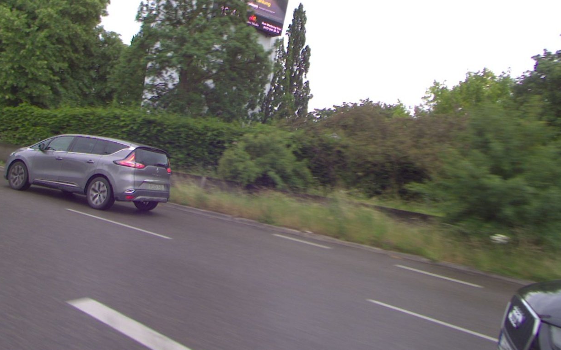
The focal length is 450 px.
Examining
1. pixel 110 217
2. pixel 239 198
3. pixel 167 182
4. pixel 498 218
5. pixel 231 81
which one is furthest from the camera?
pixel 231 81

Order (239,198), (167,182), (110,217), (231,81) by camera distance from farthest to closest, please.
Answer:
(231,81) > (239,198) > (167,182) > (110,217)

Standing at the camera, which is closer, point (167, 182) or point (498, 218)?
point (167, 182)

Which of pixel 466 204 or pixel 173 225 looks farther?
pixel 466 204

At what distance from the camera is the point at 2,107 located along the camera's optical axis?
63.2 feet

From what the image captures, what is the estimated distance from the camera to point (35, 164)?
1076cm

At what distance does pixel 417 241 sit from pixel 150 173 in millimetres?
6440

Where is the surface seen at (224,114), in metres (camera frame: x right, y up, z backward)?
(-2.54, 2.66, -20.17)

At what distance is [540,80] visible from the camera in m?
26.7

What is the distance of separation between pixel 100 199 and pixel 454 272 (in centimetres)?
780

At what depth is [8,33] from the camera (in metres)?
18.2

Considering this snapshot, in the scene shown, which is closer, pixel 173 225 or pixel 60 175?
pixel 173 225

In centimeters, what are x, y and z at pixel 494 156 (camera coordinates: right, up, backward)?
(484, 42, -1087)

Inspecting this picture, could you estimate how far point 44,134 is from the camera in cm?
1817

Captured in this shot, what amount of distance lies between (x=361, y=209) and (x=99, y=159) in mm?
6588

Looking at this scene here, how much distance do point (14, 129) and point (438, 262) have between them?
17511mm

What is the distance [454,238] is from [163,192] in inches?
265

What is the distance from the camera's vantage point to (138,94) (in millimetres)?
19847

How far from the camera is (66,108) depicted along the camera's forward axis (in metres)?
21.0

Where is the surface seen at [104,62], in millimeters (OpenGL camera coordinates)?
(-9590, 5879, -23457)

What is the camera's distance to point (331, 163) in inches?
670

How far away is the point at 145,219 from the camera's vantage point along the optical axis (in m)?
10.1

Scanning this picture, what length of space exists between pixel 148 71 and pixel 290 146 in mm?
8389
